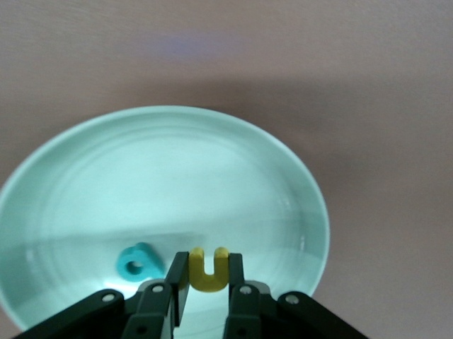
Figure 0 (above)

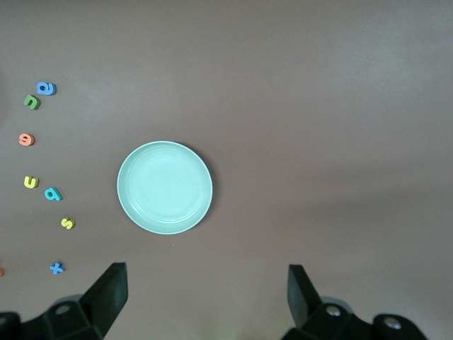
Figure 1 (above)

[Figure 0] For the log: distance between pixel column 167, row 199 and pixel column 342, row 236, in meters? Looks like 0.138 m.
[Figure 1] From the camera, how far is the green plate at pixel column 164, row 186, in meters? Looks like 0.584 m.
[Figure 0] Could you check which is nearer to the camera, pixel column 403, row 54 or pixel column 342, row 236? The closer one is pixel column 403, row 54.
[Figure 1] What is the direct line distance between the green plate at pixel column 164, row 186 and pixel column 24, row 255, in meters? They're about 0.378 m apart.
